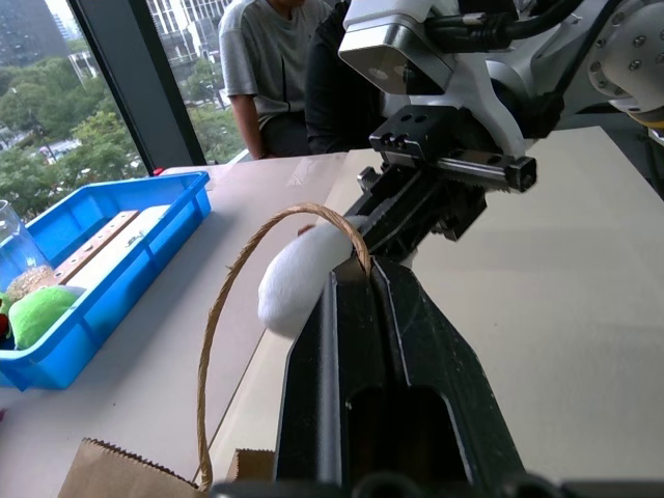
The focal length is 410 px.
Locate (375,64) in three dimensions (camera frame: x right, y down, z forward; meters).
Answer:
(0.018, -0.076, 0.166)

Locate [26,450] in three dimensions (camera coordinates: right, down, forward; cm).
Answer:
(-24.4, 15.9, 32.5)

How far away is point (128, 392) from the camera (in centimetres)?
35.3

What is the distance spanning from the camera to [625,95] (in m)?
0.227

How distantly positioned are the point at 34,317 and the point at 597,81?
47.9cm

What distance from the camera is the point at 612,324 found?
30.0 cm

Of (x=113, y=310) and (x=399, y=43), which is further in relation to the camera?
(x=113, y=310)

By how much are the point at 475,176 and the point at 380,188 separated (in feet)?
0.132

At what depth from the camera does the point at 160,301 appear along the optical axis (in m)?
0.454

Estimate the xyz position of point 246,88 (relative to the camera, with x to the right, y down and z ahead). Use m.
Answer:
(-0.216, -0.417, 1.041)

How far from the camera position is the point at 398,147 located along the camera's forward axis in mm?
174

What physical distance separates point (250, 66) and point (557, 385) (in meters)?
1.020

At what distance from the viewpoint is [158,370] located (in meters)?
0.366

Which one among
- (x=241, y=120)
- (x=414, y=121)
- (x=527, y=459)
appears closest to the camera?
(x=414, y=121)

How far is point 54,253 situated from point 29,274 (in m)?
0.115

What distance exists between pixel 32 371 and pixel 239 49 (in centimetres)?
91.1

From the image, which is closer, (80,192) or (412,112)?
(412,112)

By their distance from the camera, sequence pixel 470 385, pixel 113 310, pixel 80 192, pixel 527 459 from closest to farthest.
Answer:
pixel 470 385
pixel 527 459
pixel 113 310
pixel 80 192

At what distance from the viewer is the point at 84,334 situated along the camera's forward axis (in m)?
0.386

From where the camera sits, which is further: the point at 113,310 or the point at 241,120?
the point at 241,120

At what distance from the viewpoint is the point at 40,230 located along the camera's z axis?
572mm

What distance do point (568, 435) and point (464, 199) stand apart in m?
0.168

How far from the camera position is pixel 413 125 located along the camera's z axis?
174mm
